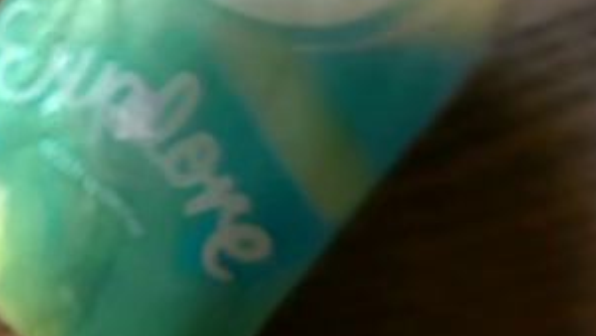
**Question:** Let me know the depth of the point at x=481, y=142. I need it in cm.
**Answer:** It's 9 centimeters away.

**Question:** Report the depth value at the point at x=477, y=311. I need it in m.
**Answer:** Around 0.09 meters.

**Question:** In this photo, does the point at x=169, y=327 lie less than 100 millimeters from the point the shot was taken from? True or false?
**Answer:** true

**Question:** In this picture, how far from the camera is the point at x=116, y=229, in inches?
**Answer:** About 3 inches.

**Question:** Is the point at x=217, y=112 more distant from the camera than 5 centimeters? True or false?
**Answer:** true

